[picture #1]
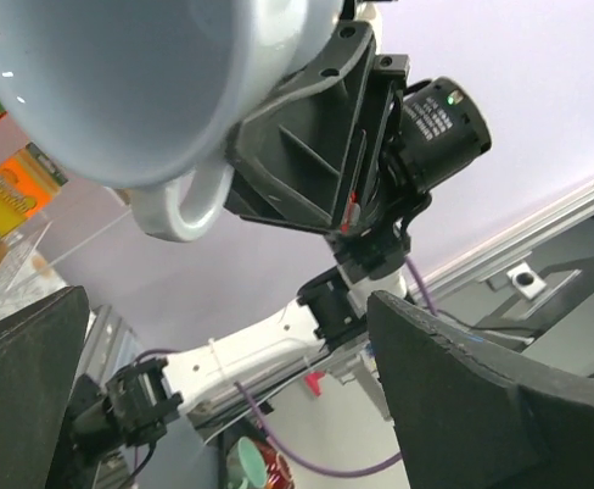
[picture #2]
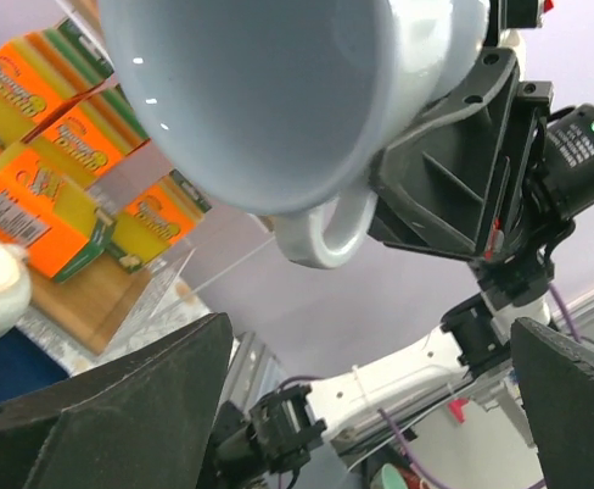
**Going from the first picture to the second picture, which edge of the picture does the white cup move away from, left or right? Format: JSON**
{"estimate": "left"}

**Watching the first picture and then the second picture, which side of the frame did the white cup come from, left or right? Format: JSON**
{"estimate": "left"}

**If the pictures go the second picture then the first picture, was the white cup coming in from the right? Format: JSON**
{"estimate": "yes"}

